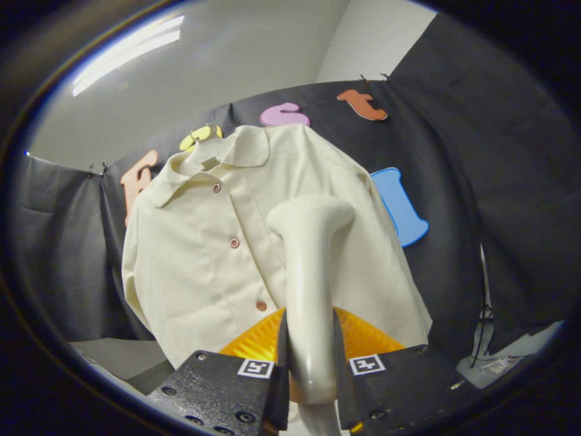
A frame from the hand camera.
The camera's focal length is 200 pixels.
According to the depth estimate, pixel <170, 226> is 0.276 metres from the camera.
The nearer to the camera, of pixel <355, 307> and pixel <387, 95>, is pixel <355, 307>.
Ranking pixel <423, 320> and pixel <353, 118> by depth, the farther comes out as pixel <353, 118>.
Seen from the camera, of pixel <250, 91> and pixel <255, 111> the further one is pixel <250, 91>.
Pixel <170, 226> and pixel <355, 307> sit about 0.303 metres from each other.
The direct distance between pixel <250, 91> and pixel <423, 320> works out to 2.600 metres.
